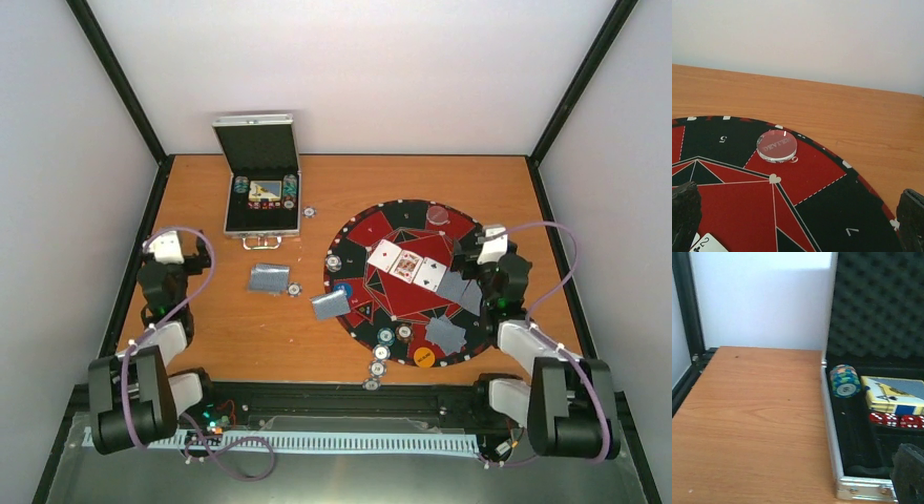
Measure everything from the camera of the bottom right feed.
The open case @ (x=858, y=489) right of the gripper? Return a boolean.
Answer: true
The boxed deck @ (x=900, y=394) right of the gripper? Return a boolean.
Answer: true
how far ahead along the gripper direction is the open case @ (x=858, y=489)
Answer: approx. 10.1 centimetres
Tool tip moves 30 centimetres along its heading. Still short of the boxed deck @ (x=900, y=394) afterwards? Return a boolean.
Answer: false
